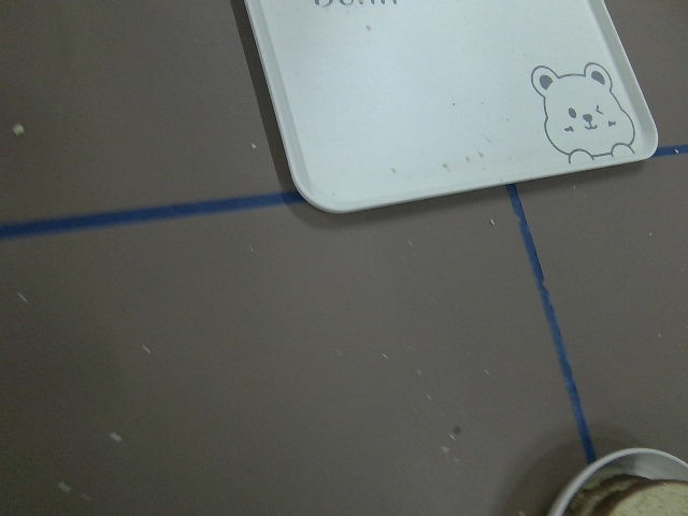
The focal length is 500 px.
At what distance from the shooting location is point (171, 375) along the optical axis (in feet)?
1.036

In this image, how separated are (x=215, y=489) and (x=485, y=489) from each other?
0.191 m

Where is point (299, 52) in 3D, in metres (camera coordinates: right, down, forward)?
(-0.037, -0.171, 0.410)

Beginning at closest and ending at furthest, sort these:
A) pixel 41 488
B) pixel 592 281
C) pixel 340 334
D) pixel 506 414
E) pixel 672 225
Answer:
pixel 41 488, pixel 340 334, pixel 506 414, pixel 592 281, pixel 672 225

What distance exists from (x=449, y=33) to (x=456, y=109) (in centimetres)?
8.1

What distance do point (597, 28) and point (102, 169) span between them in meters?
0.518

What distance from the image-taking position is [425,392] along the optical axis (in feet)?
1.205

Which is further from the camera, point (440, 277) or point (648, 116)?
point (648, 116)

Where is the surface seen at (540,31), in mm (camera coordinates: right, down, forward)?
(199, -234, 508)

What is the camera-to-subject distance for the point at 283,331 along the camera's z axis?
346 millimetres

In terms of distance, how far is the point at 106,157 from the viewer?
33.9cm

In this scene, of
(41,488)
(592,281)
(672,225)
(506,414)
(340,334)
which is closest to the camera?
(41,488)

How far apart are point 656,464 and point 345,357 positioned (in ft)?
0.870

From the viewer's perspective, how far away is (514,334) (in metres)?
0.404

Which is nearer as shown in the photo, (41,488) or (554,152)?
(41,488)

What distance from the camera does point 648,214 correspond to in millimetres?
488

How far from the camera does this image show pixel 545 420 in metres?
0.393

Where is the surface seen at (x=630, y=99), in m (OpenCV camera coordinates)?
(0.297, -0.168, 0.518)

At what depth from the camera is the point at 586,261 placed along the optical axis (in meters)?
0.448

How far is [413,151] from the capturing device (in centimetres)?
41.8

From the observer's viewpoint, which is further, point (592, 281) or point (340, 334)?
point (592, 281)

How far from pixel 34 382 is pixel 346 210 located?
0.230m

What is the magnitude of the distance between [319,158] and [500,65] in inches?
8.63
